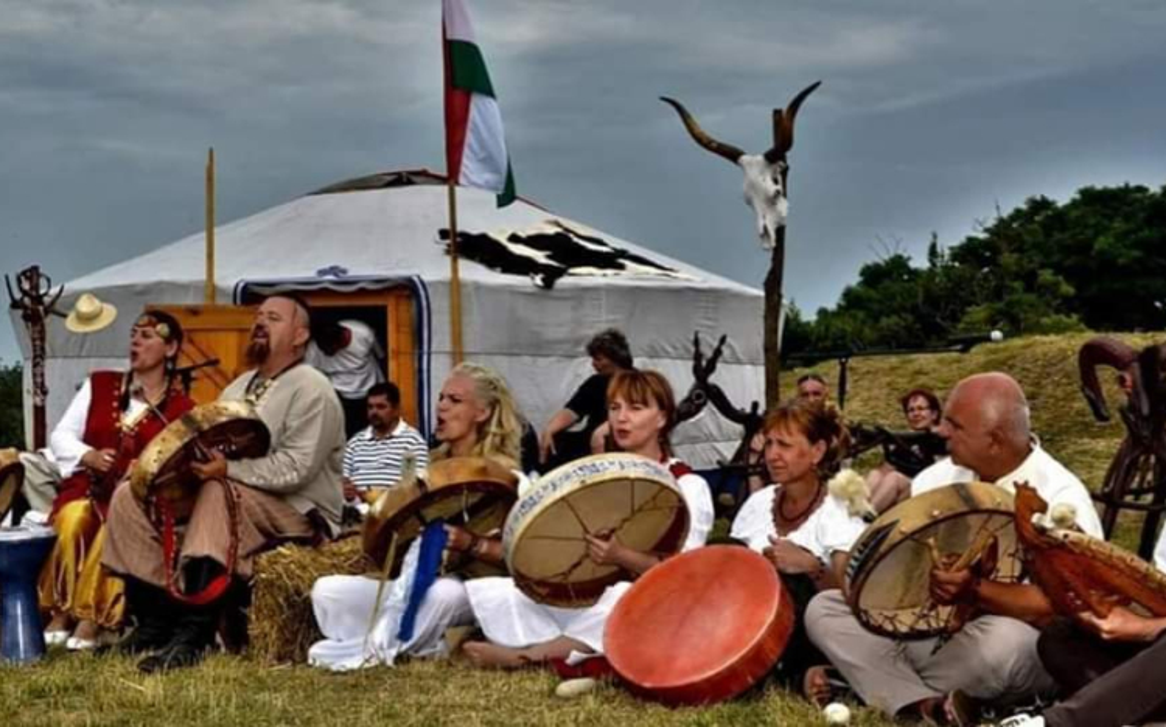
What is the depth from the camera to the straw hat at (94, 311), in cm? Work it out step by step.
Opposite edges: (66, 314), (117, 314)
Actual span parallel to the image plane: about 26.8 cm
Span in pixels = 117 - 66 = 51 px
Focal length: about 1780 px
Distance = focal length * actual span / span in pixels = 1780 * 26.8 / 51 = 935.4 cm
